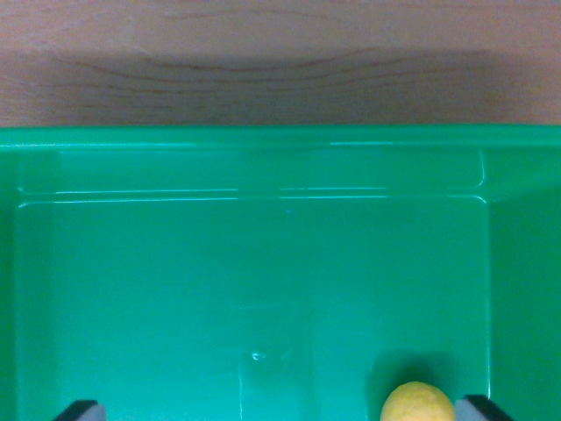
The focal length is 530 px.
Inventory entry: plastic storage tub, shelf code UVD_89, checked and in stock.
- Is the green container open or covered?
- Open, with no cover
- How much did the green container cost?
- Can't tell from the photo
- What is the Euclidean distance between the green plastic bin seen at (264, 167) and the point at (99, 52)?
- 0.164m
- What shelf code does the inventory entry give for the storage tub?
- The shelf code given is UVD_89.
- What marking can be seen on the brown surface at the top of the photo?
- It has dark, wavy wood-grain lines running across it.
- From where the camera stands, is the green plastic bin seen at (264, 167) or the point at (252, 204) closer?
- the green plastic bin seen at (264, 167)
